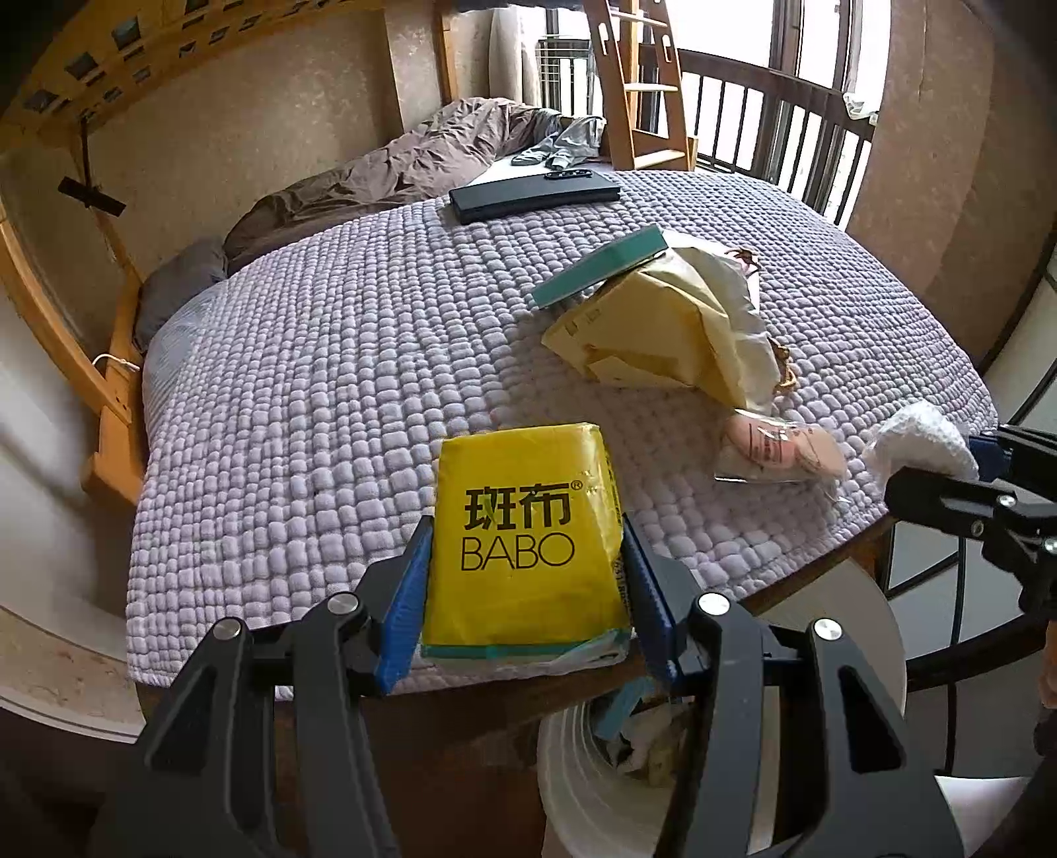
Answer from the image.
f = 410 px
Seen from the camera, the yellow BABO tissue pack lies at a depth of 0.092 m.
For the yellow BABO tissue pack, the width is 0.046 m.
